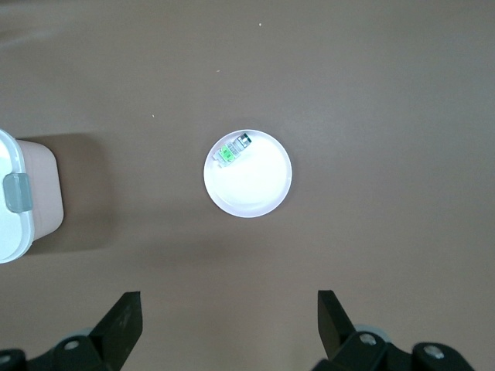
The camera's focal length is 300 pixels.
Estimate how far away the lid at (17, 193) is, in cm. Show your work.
True span ≈ 19.9 cm
Opposite edges: (17, 143), (17, 258)
Span in the image = 258 − 143 = 115 px
Distance = focal length × true span ÷ span in the image = 300 × 19.9 ÷ 115 = 51.9 cm
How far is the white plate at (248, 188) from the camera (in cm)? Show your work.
True span ≈ 18.5 cm
Opposite edges: (216, 142), (278, 204)
Span in the image = √((278 − 216)² + (204 − 142)²) = 88 px
Distance = focal length × true span ÷ span in the image = 300 × 18.5 ÷ 88 = 63.1 cm
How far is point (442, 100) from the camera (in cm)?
62.9
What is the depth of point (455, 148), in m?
0.637
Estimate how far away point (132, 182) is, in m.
0.653
